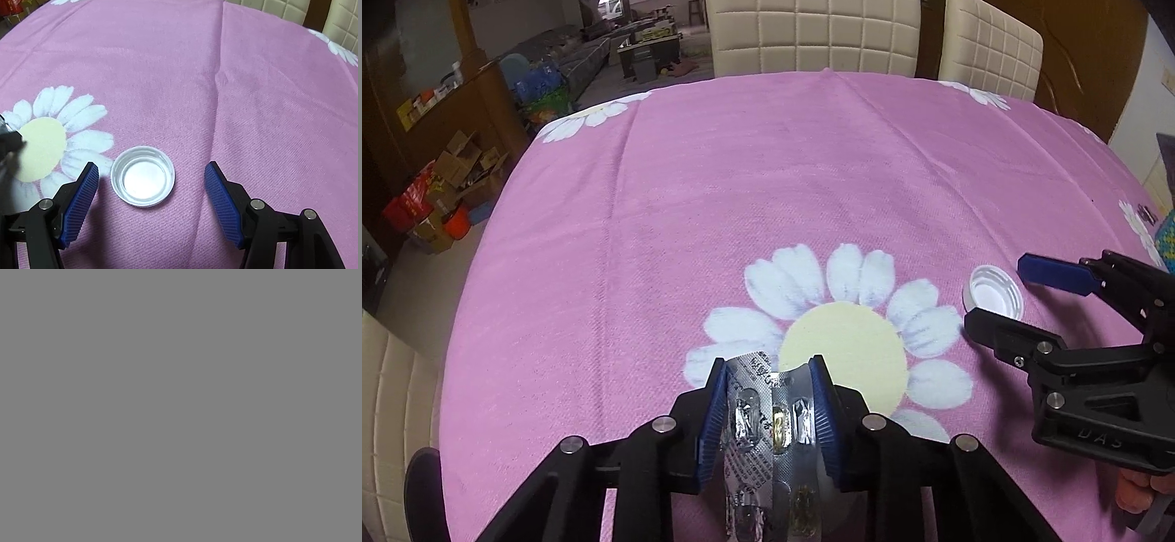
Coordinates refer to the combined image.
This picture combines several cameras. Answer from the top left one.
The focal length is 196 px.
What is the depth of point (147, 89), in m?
0.172
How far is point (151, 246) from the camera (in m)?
0.099
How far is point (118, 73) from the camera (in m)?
0.186
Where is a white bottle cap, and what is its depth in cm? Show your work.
Location: (142, 176)
Edges: (110, 176), (175, 176)
Size in pixels = 175 - 110 = 65 px
Actual size ≈ 4.1 cm
Distance from the camera = focal length · actual size / size in pixels = 196 · 4.1 / 65 = 12.4 cm
